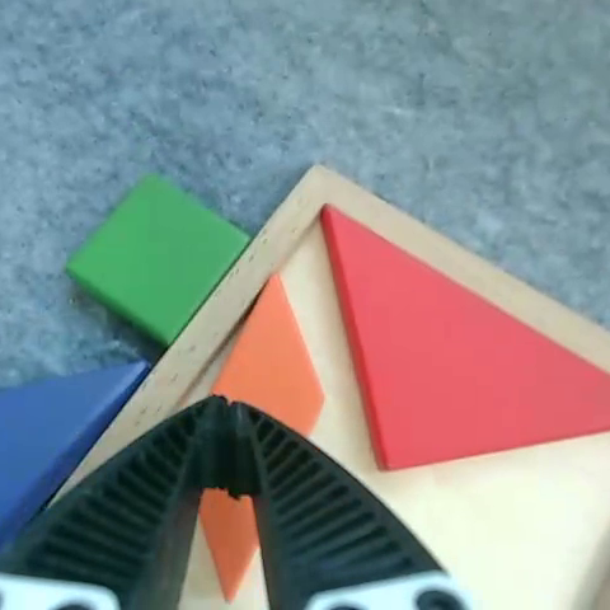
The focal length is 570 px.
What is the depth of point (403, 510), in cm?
13.4
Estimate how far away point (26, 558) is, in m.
0.077
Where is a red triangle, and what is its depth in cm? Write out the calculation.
Position in the image: (453, 345)
Opposite edges: (398, 468), (494, 307)
Apparent size = sqrt((494 - 398)**2 + (468 - 307)**2) = 187 px
Actual size ~ 4.6 cm
Distance from the camera = focal length * actual size / apparent size = 570 * 4.6 / 187 = 14.0 cm
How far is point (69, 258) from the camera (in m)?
0.157
